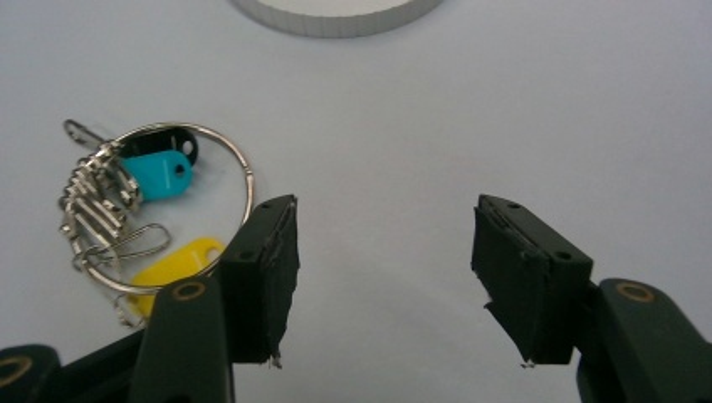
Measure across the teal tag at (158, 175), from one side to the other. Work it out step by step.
Actual size ~ 2.2 cm
Opposite edges: (154, 153), (163, 197)
Apparent size = sqrt((163 - 154)**2 + (197 - 153)**2) = 45 px
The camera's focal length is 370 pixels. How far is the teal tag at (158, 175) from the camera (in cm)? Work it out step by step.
Distance = focal length * actual size / apparent size = 370 * 2.2 / 45 = 18.1 cm
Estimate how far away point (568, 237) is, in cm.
17.2
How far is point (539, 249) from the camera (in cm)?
7.4
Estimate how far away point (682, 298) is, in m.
0.16
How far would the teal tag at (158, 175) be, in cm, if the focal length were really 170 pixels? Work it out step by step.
Distance = focal length * actual size / apparent size = 170 * 2.2 / 45 = 8.3 cm
